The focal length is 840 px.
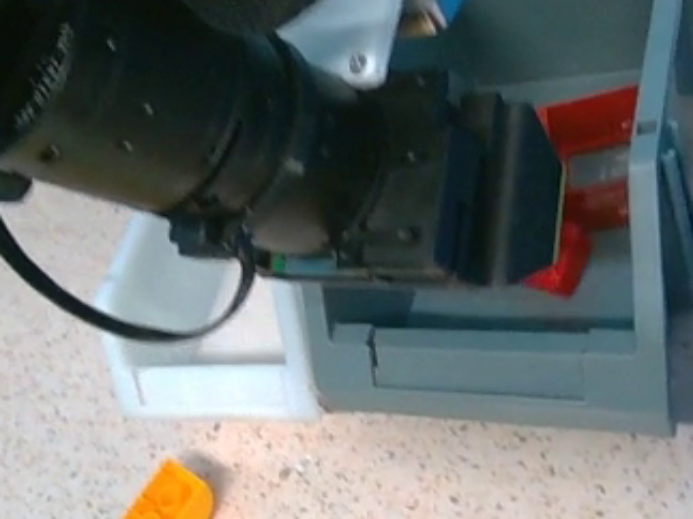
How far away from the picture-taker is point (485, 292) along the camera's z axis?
427 mm

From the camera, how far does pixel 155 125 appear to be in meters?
0.186

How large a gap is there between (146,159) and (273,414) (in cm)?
23.6

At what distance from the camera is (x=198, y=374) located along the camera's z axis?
0.421 m

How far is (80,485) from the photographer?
470 mm

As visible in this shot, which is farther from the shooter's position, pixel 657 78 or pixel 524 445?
pixel 524 445

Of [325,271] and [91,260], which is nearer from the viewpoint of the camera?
[325,271]

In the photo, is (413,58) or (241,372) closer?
(241,372)

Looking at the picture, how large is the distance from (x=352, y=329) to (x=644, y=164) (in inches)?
5.66

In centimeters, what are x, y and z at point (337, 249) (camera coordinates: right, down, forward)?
(-0.3, -0.3, 25.1)

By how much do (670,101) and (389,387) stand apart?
0.161m

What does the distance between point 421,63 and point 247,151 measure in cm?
28.6

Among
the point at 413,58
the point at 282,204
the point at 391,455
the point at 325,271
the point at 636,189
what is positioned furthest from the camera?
the point at 413,58

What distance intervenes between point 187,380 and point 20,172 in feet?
0.839

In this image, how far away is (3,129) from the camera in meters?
0.171

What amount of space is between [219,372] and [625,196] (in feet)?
0.704

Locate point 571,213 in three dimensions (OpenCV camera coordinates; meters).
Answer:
(0.110, -0.022, 0.413)

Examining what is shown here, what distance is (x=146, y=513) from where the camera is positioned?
411mm

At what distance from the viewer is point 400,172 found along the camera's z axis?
0.797ft

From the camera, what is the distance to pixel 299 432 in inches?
16.83

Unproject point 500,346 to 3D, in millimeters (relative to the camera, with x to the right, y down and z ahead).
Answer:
(62, 35, 337)

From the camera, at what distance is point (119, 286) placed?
1.439 ft

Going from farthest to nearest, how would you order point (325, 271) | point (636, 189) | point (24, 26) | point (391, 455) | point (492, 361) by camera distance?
point (391, 455) → point (492, 361) → point (636, 189) → point (325, 271) → point (24, 26)
